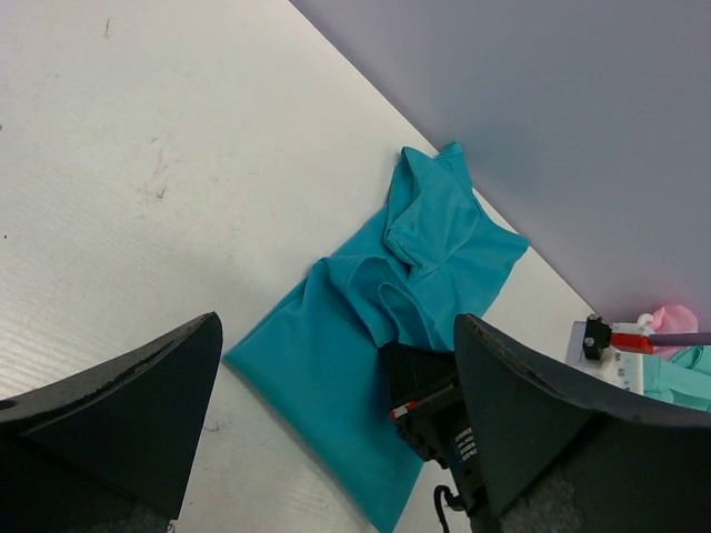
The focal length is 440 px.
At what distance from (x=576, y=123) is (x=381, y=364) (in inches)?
13.75

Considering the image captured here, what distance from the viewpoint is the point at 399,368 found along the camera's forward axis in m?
0.348

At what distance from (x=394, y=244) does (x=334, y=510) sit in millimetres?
235

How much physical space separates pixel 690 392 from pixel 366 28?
66.4 cm

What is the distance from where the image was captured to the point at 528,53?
43.6cm

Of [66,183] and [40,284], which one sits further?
[66,183]

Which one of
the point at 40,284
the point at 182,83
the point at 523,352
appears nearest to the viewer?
the point at 523,352

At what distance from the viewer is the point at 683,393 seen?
0.624 m

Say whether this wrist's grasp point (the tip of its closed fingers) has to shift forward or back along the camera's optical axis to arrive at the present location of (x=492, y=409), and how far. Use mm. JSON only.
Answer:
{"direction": "back", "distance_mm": 40}

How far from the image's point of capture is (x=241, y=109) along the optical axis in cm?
37.9

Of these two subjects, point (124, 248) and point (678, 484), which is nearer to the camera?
point (678, 484)

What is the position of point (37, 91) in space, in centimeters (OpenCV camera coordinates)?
(-20.3, -11.5, 27.7)

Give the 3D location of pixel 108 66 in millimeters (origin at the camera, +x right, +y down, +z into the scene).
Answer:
(-177, -148, 312)

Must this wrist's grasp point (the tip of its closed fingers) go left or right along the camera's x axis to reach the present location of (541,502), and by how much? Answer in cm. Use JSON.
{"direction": "right", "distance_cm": 4.0}

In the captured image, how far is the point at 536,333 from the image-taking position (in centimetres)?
59.8

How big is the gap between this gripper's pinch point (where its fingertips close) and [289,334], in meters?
0.187

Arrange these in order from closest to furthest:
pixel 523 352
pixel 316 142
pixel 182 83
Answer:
pixel 523 352 → pixel 182 83 → pixel 316 142

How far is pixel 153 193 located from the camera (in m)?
0.308

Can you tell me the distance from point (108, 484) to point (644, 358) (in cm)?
73.9

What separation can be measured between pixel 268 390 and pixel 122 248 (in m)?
0.137

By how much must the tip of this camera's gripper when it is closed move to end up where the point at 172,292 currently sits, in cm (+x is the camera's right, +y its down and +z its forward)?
(-11.9, -0.3, 14.9)

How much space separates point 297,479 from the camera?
320 millimetres

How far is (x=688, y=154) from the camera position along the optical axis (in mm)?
472

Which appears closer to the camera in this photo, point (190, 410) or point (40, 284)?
point (190, 410)

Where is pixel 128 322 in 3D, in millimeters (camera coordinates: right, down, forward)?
(-143, 32, 276)

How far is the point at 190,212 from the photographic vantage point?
1.059ft

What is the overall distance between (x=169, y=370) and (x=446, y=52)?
460 millimetres
